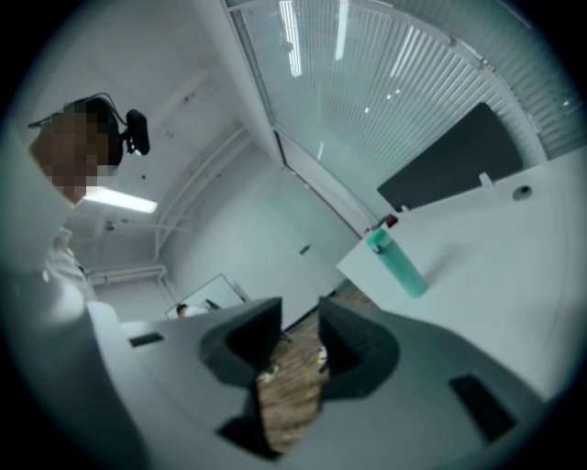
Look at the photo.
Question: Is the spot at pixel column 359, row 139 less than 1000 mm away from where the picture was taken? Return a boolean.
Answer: True

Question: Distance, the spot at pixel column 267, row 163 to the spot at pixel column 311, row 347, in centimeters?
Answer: 326.7

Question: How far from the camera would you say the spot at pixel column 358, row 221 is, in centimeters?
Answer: 255.9

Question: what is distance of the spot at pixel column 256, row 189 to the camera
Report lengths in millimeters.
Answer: 2653

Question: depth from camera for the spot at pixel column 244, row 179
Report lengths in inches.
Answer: 105.8

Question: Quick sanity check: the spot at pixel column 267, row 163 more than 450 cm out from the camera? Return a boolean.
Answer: False

